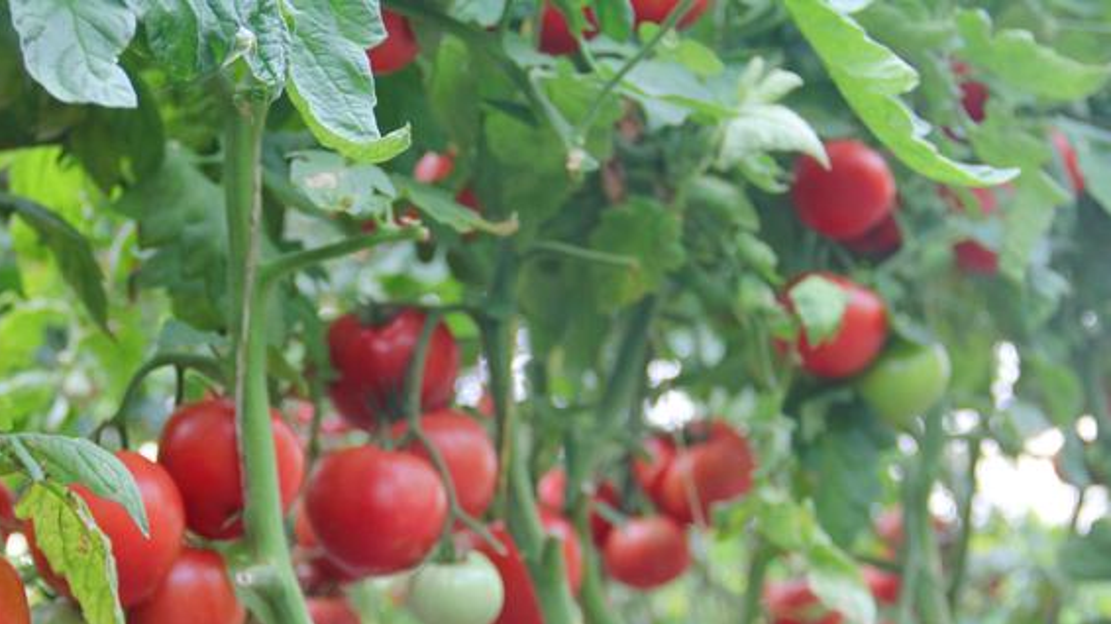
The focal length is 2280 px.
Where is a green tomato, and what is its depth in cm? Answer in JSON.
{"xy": [456, 595], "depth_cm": 132.6}
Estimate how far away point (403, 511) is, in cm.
127.5
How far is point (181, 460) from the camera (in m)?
1.149
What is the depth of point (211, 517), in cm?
116.8
